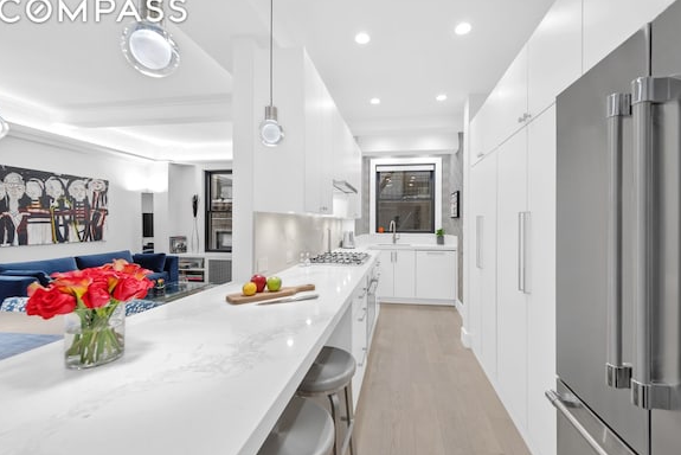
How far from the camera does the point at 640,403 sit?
2.22 ft

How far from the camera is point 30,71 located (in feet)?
11.7

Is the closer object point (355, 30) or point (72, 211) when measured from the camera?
point (355, 30)

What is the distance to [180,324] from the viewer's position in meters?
1.37

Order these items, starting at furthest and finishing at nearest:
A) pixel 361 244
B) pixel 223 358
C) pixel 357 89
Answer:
pixel 361 244 > pixel 357 89 > pixel 223 358

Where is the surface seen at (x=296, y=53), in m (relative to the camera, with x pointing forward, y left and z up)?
(2.31, 0.29, 1.17)

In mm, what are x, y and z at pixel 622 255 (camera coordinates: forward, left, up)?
(770, -655, -64)

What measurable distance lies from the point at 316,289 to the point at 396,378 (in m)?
1.41

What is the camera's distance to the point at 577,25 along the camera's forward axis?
139 cm

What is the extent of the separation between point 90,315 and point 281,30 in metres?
2.37

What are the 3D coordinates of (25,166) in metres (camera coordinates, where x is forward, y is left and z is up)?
(5.00, 4.44, 0.86)

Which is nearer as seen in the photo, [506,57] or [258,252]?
[258,252]

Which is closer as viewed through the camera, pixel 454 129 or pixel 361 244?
pixel 454 129

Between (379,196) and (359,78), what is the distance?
282 cm

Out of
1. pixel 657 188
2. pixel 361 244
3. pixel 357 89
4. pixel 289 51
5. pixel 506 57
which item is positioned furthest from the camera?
pixel 361 244

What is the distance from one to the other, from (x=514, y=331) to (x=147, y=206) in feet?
24.0

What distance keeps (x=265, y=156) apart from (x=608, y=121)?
197 centimetres

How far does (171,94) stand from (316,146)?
109 inches

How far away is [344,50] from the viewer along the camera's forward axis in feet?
9.97

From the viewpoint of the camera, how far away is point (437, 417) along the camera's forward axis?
2315 millimetres

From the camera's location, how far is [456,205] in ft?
16.8

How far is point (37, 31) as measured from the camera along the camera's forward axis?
111 inches

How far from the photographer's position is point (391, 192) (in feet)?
20.3
